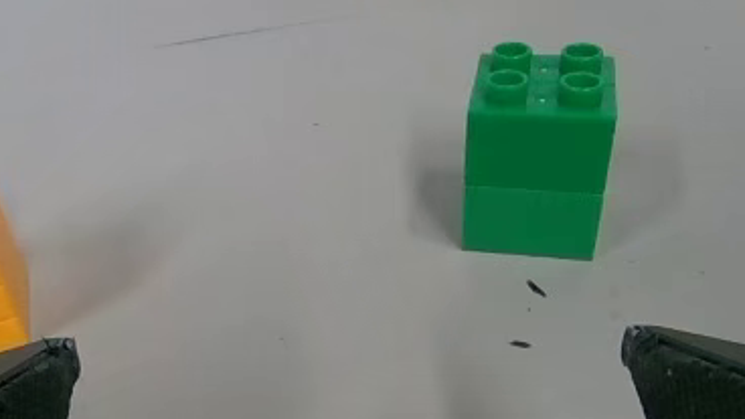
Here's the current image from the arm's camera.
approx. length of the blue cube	Not found
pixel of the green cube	column 539, row 148
